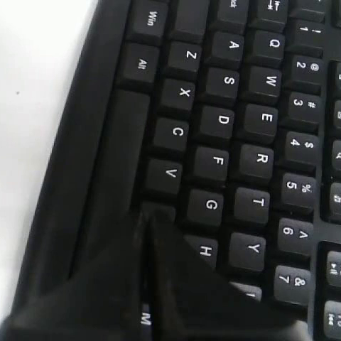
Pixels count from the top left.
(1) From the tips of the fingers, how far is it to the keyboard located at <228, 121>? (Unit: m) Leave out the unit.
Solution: 0.069
